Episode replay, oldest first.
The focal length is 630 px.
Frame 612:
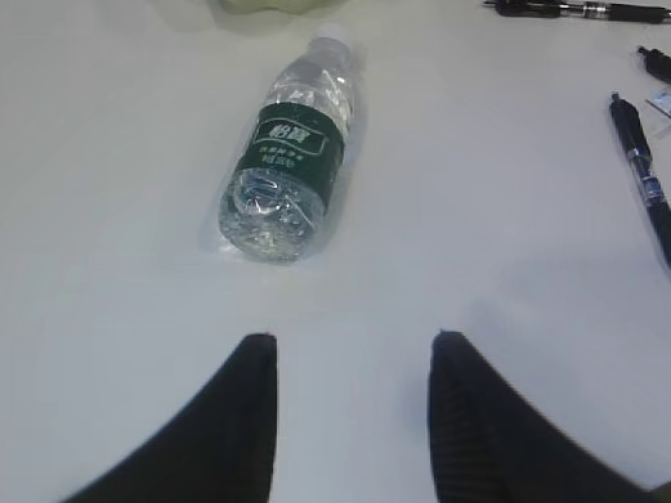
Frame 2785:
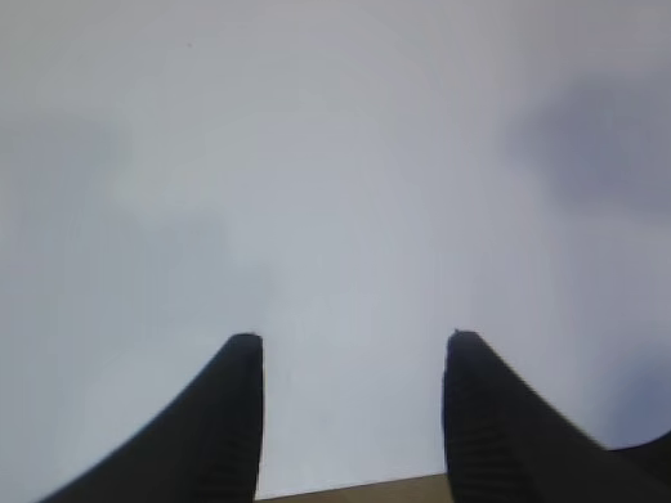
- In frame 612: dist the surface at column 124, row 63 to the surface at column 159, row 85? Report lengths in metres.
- 0.044m
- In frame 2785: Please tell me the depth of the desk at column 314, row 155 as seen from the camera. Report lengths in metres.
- 0.356m
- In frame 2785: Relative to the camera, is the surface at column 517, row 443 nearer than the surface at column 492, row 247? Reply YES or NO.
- YES
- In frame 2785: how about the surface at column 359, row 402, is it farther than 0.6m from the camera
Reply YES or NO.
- NO
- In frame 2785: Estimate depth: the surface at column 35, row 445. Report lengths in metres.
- 0.375m
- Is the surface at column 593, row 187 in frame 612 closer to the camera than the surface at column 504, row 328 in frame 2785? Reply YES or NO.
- NO
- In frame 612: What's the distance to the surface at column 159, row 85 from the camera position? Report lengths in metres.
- 0.494m
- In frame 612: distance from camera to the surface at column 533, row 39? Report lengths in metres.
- 0.472m
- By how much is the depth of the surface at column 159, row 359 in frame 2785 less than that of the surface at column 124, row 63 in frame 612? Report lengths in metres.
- 0.147m
